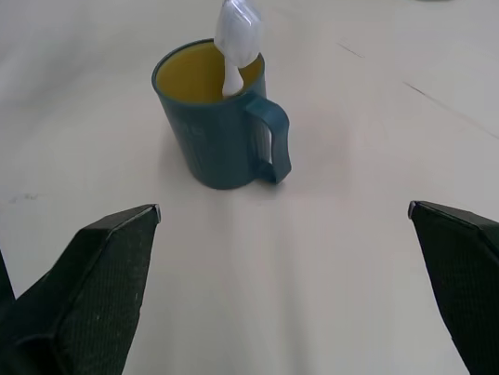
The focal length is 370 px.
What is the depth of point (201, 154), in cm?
26.8
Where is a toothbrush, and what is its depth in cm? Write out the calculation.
Pixel: (237, 36)
Opposite edges: (214, 42), (259, 48)
Size in pixels = sqrt((259 - 214)^2 + (48 - 42)^2) = 45 px
Real size: about 2.8 cm
Distance from the camera = focal length * real size / size in pixels = 370 * 2.8 / 45 = 23.0 cm
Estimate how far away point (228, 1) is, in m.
0.211
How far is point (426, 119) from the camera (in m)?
0.333
